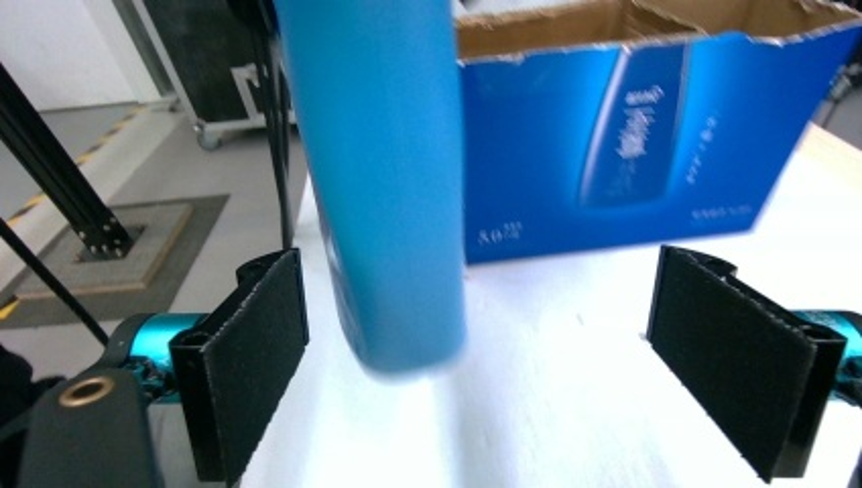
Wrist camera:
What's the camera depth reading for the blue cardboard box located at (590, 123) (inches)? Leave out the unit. 11.0
